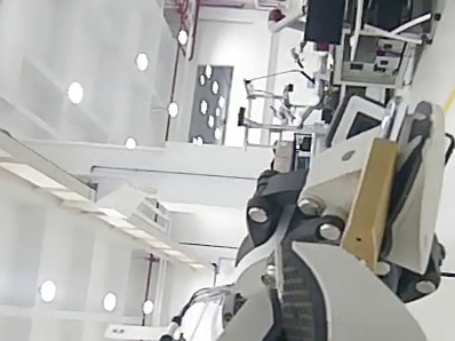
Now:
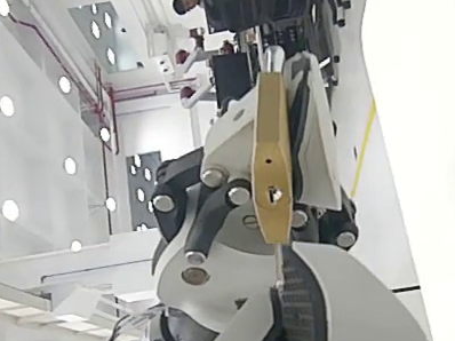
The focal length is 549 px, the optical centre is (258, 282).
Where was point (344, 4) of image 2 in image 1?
out of view
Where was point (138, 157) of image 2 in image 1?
[210, 68]
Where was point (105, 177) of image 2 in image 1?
[173, 81]
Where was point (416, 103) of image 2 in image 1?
out of view
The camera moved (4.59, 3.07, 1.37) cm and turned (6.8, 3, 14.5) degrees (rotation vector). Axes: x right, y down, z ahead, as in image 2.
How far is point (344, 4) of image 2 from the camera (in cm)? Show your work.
Match in image 1: out of view, so can't triangulate
Estimated depth ≈ 417.3 cm
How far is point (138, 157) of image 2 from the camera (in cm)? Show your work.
Match in image 1: (210, 68)
Lens distortion: small
With the camera's turn undone = (210, 68) rotated by (-6.8, -3, -14.5) degrees = (141, 160)
Shift in x = 141 - 138 = 3 px, too small to triangulate
Estimated depth ≈ 649.5 cm
